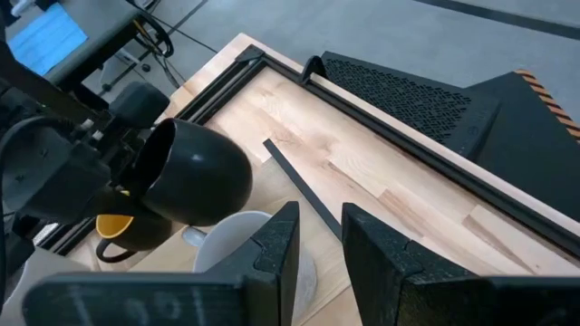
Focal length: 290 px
After rotating the photo 90 degrees clockwise, is the thin dark strip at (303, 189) lower or higher than the glossy black round mug at (190, 184)?
=> lower
Suppose the glossy black round mug at (190, 184) gets towed away from the thin dark strip. Which side of the glossy black round mug at (190, 184) is at the back, left or right?
=> right
